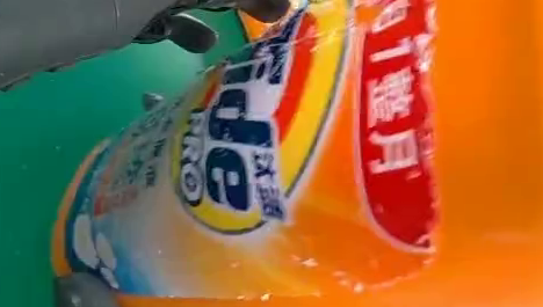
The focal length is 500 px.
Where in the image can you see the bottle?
(475, 100)

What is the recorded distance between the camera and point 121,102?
15.88 inches

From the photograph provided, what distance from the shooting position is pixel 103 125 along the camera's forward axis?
384mm

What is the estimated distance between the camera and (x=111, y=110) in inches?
15.49

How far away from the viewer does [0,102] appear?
307 millimetres

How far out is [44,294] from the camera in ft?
1.076
